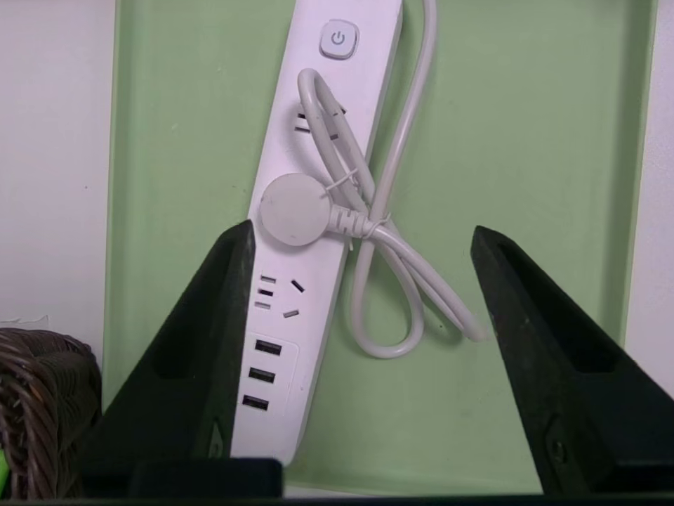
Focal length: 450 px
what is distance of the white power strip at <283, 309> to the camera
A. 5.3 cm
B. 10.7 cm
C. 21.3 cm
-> C
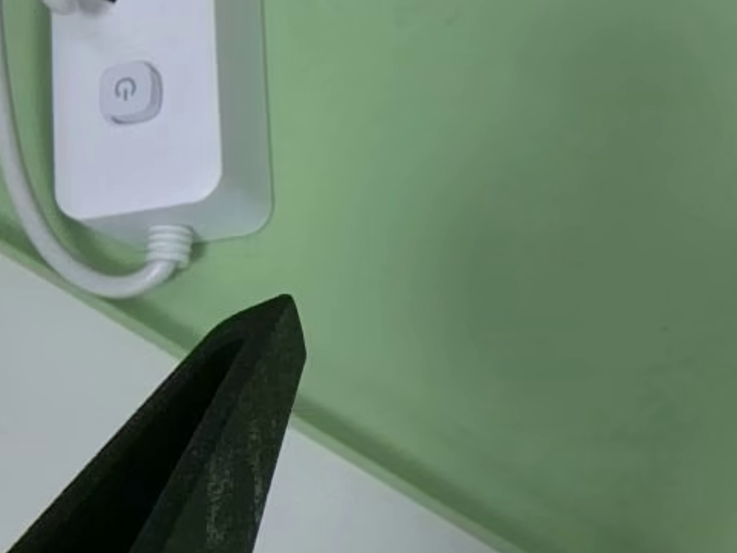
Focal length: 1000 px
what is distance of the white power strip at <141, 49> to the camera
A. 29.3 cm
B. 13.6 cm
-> A
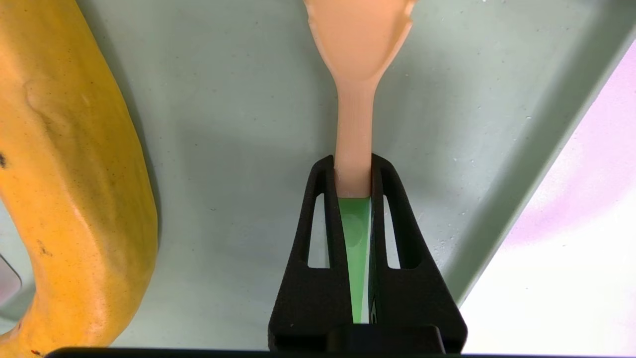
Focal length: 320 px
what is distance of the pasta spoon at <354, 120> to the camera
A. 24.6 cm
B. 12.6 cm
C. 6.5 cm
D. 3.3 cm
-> B
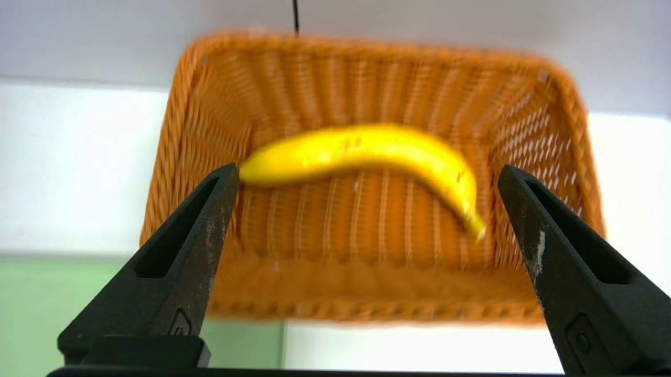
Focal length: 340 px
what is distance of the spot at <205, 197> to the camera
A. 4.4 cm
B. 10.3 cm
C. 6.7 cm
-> B
